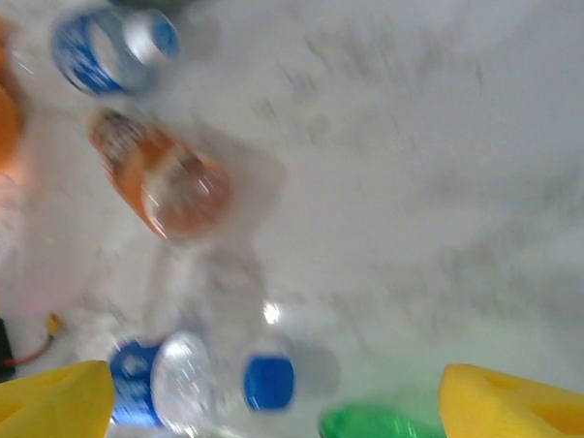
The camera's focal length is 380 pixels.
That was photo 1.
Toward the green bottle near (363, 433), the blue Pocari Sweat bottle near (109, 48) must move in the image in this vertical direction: down.
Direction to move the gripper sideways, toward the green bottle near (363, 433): right.
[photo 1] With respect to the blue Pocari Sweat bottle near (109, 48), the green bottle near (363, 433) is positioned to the right in the frame.
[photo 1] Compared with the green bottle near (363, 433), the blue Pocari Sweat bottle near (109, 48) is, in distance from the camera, farther.
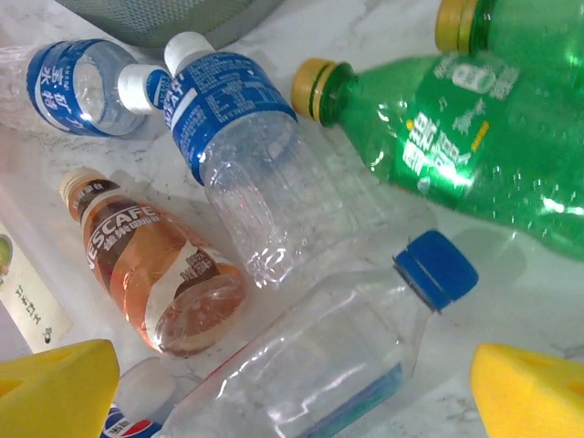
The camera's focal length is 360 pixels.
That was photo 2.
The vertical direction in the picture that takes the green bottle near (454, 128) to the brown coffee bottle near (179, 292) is down.
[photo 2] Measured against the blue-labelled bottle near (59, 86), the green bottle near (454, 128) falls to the right in the image.
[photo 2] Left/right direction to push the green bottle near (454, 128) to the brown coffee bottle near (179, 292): left.
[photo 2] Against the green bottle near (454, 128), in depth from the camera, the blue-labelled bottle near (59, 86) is farther.
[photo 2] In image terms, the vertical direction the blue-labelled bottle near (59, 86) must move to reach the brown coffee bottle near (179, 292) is down.
